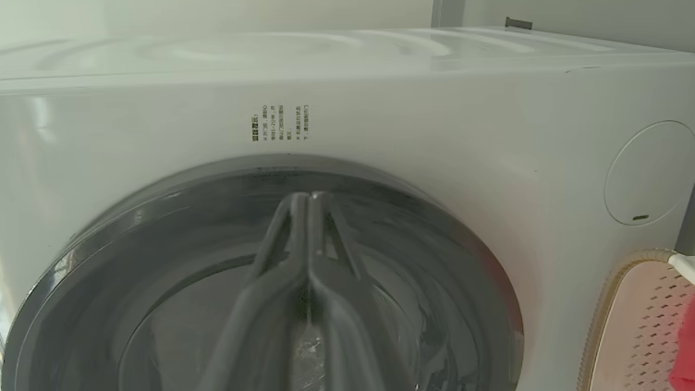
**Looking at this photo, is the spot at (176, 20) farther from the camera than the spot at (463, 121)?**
Yes.

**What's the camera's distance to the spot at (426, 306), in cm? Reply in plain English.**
Maybe 44.5 centimetres.

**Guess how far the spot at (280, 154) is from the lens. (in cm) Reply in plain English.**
37.8 centimetres or so.

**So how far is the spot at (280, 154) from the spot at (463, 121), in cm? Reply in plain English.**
approx 16.1 centimetres

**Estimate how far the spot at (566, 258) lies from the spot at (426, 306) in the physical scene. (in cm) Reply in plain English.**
Around 15.4 centimetres.

